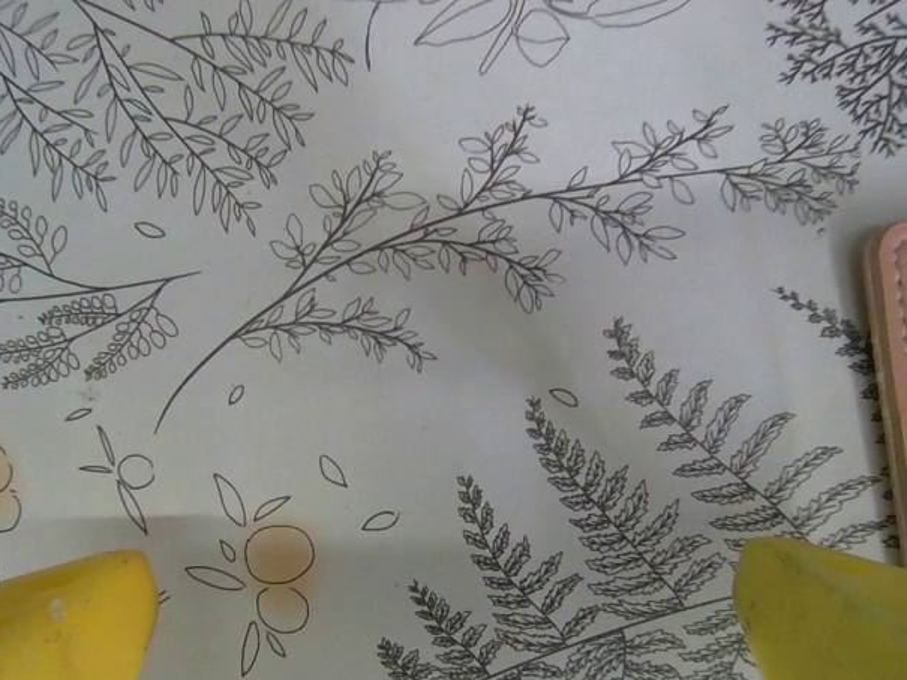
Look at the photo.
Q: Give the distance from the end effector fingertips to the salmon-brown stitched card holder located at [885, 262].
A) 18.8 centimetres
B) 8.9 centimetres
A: B
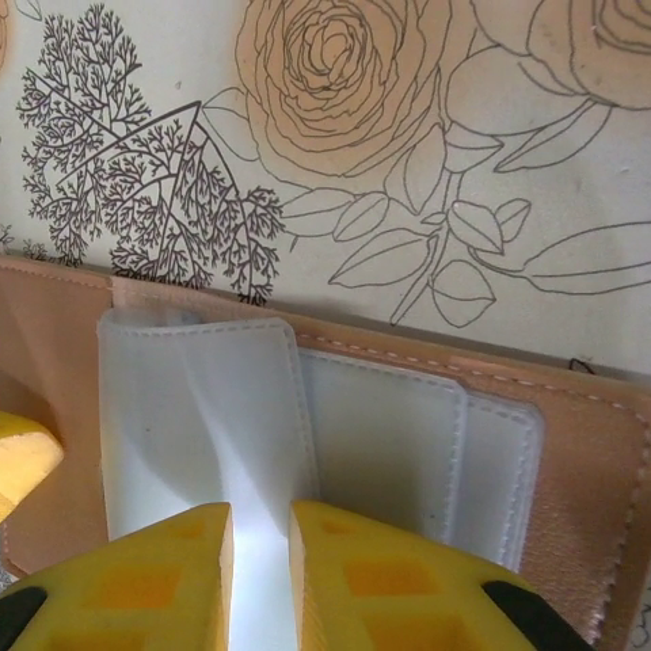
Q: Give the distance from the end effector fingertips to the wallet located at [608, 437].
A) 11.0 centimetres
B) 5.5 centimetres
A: B
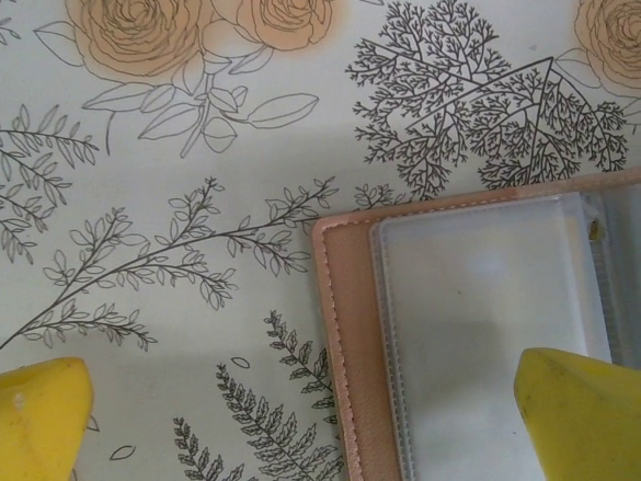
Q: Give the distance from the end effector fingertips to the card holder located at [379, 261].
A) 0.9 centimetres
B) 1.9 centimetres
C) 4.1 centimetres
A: C
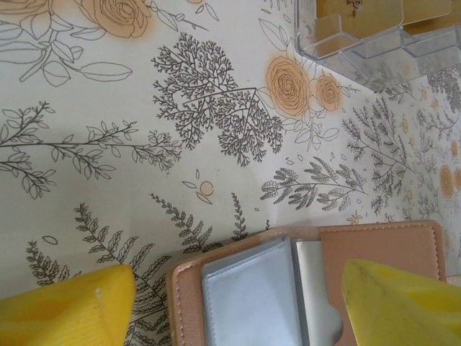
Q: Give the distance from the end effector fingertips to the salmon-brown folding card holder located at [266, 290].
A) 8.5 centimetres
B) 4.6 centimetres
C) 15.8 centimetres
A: B
